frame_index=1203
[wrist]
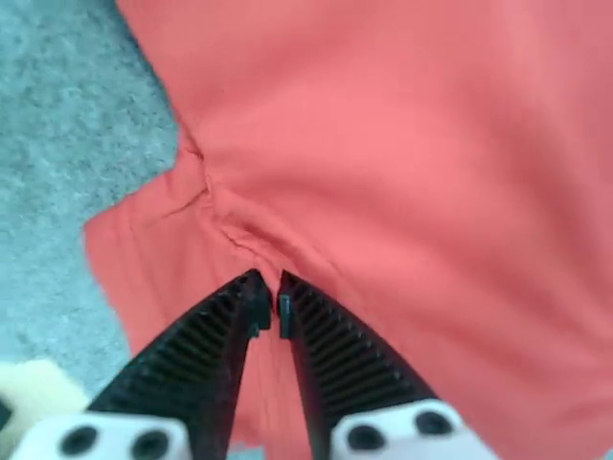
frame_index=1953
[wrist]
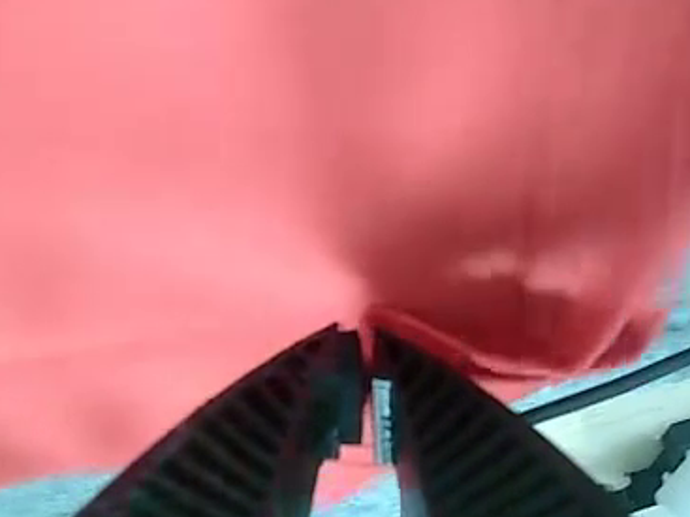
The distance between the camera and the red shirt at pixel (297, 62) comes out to 0.126 m.
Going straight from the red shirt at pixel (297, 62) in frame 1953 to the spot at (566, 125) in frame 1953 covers 0.043 m.
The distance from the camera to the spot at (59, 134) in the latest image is 0.136 m.
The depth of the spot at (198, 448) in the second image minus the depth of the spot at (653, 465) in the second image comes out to -0.139 m.
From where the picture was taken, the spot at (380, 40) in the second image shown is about 0.122 m away.
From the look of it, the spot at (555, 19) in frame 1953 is 0.118 m from the camera.
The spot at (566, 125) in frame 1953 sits 0.131 m from the camera.
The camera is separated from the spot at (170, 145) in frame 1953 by 0.138 m.
